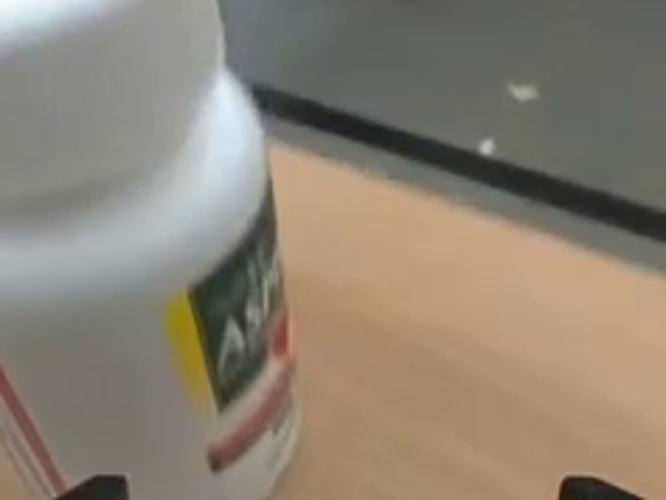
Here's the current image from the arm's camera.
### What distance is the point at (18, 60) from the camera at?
about 0.090 m

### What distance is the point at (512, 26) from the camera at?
about 2.014 m

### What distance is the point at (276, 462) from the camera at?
about 0.146 m

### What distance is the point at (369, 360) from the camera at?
about 0.168 m

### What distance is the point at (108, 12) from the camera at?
about 0.092 m

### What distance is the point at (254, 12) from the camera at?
about 2.119 m

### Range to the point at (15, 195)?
about 0.099 m

